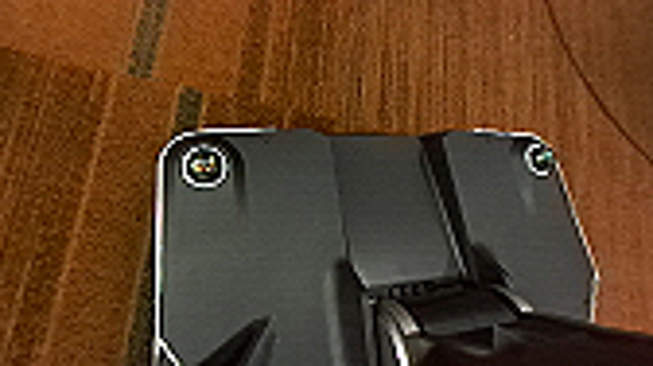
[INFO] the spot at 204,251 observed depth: 420 mm
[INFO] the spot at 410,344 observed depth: 351 mm
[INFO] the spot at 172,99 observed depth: 709 mm
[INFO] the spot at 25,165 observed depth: 619 mm
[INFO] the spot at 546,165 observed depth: 605 mm
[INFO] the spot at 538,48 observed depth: 1024 mm
